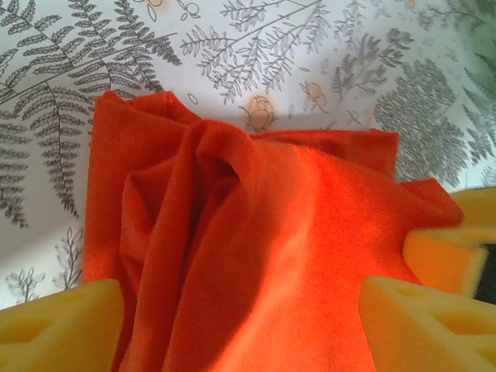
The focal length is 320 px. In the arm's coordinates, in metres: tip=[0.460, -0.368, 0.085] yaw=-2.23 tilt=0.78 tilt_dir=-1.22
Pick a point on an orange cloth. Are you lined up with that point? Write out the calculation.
Orange cloth: pixel (184, 240)
Where the gripper would land, going straight down: (178, 272)
Gap right in the image: about -0.010 m
Gap up in the image: about 0.015 m
Image right, in the arm's axes = (cos(yaw), sin(yaw)) = (cos(-2.23), sin(-2.23)) = (-0.612, -0.790)
Image up, in the arm's axes = (-sin(yaw), cos(yaw)) = (0.790, -0.612)
Move = gap right * image right + gap up * image up = -0.010 * (-0.612, -0.790) + 0.015 * (0.790, -0.612) = (0.018, -0.001) m
Target = tip + move = (0.460, -0.368) + (0.018, -0.001) = (0.478, -0.369) m
Length of the move = sqrt(0.018^2 + (-0.001)^2) = 0.018 m
Lined up (within 0.02 m)? 0.018 < 0.02, so yes
